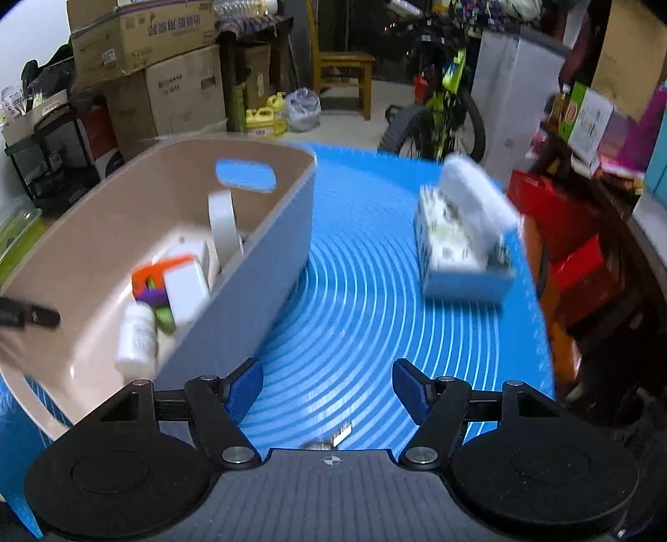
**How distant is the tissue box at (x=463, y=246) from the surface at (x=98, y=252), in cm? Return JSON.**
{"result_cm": 37.4}

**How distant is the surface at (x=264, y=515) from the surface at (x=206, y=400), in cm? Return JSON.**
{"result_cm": 4.5}

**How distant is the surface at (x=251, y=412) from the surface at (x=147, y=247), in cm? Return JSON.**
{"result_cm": 23.8}

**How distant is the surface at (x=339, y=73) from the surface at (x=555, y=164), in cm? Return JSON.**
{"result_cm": 171.9}

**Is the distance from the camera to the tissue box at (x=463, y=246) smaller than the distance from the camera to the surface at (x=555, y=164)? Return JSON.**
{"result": true}

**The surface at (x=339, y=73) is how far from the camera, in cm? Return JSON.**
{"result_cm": 189.7}

